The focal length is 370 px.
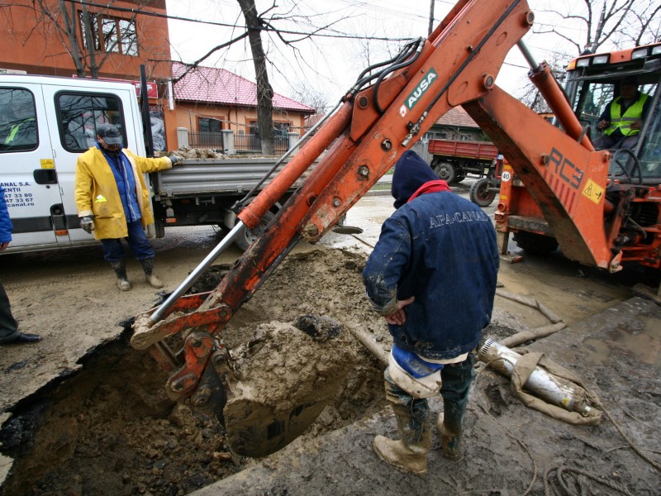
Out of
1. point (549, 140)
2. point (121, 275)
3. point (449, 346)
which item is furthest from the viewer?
point (121, 275)

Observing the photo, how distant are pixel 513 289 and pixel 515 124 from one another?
9.99 ft

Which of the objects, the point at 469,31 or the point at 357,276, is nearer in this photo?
the point at 469,31

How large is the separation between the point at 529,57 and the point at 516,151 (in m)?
0.63

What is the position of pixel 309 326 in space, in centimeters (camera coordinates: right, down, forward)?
(-20, 75, 355)

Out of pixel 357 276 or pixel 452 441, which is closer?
pixel 452 441

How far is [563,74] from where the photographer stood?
42.6 feet

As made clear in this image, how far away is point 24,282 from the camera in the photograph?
4708 millimetres

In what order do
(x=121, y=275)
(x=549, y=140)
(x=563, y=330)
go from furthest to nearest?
(x=121, y=275), (x=563, y=330), (x=549, y=140)

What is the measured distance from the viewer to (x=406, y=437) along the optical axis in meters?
2.03

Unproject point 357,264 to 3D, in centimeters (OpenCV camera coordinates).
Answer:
(37, 22, 501)

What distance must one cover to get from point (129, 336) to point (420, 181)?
3105 millimetres

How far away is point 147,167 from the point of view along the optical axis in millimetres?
4606

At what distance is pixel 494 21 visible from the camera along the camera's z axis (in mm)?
2229

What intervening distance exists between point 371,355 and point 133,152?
3.96 metres

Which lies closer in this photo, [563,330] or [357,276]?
[563,330]

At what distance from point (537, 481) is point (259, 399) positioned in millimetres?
1956

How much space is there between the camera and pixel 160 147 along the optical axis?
15.4 metres

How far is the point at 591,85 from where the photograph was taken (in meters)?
4.98

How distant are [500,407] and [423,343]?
1287mm

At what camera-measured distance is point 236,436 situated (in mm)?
2798

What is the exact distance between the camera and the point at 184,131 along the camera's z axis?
1697cm

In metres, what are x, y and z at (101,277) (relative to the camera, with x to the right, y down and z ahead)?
(-2.99, 0.38, 4.88)
